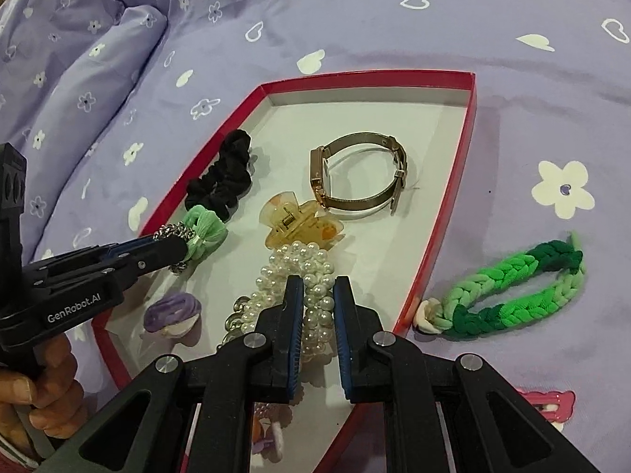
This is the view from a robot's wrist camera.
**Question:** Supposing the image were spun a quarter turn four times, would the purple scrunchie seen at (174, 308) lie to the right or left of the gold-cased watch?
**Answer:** Left

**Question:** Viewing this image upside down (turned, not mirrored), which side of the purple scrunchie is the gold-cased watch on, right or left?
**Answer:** Left

